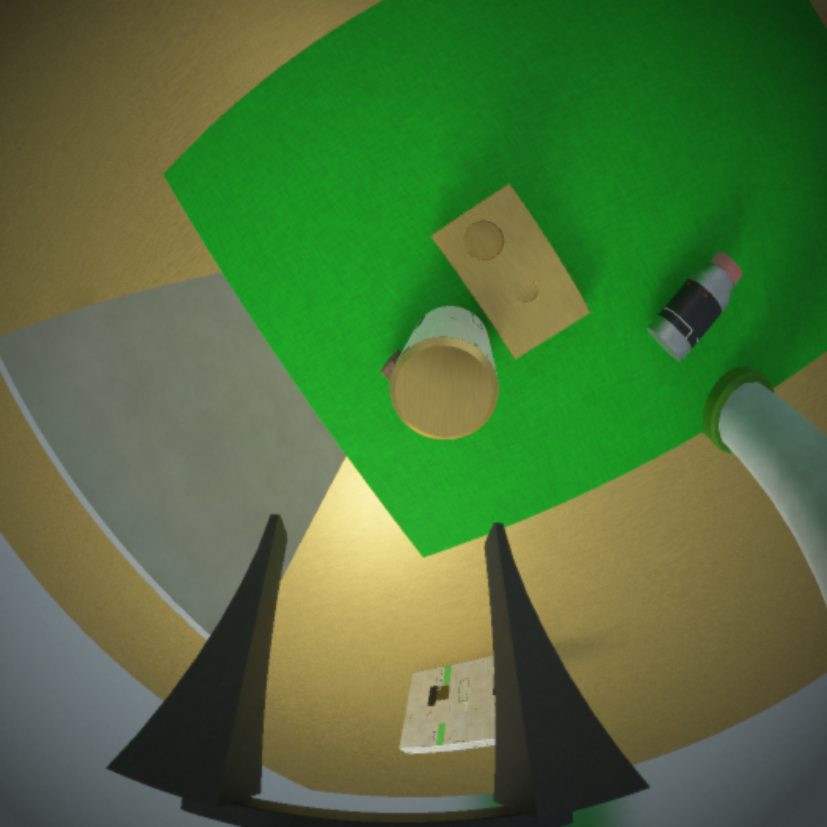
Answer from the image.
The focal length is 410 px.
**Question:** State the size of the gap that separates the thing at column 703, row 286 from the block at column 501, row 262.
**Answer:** 0.056 m

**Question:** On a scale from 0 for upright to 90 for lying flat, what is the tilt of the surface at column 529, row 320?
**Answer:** 90 degrees

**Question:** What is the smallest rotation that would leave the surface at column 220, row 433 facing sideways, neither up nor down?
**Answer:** 0 degrees

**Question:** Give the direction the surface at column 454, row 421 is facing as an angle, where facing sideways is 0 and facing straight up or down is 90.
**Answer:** 90 degrees

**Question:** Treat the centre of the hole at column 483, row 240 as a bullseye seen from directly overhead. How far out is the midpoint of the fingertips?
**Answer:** 0.091 m

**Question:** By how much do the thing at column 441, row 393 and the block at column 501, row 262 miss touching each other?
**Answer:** 0.007 m

